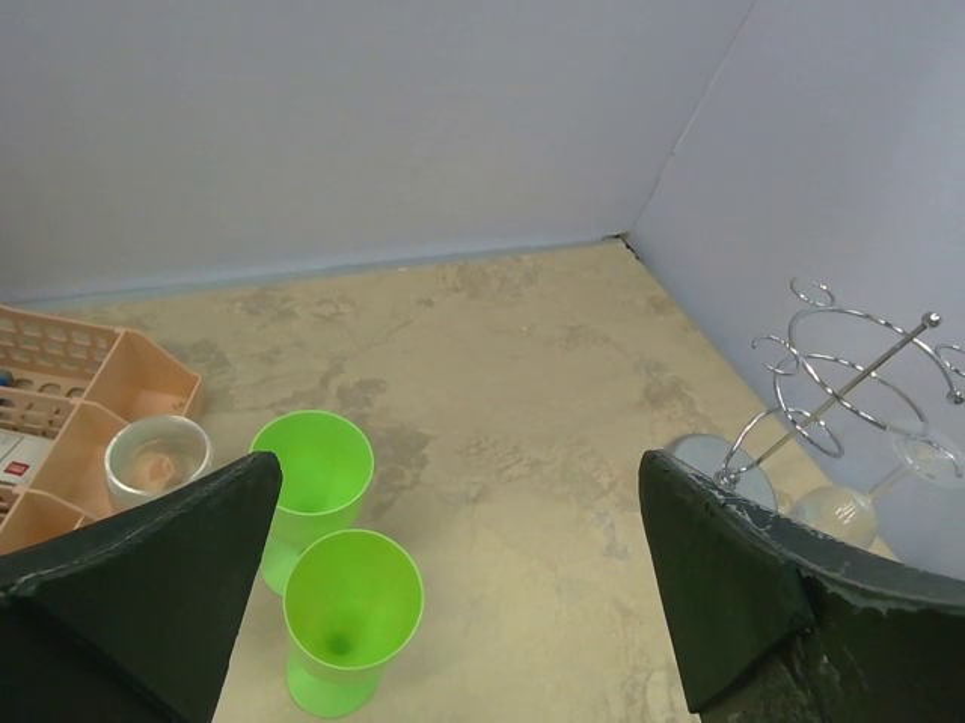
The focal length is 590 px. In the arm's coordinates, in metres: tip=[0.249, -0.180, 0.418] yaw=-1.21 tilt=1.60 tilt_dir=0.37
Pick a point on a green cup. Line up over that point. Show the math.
Green cup: at (326, 458)
Spot straight below the gripper: below the image
Error right in the image ≈ -0.048 m
Error up in the image ≈ 0.179 m
Image right, in the arm's axes = (cos(yaw), sin(yaw)) = (cos(-1.21), sin(-1.21)) = (0.353, -0.936)
Image up, in the arm's axes = (-sin(yaw), cos(yaw)) = (0.936, 0.353)
Move = error right * image right + error up * image up = -0.048 * (0.353, -0.936) + 0.179 * (0.936, 0.353) = (0.151, 0.108) m
Goal = tip + move = (0.249, -0.180) + (0.151, 0.108) = (0.400, -0.072) m
Length of the move = sqrt(0.151^2 + 0.108^2) = 0.186 m
Lined up to begin with (within 0.02 m)? 0.186 >= 0.02, so no
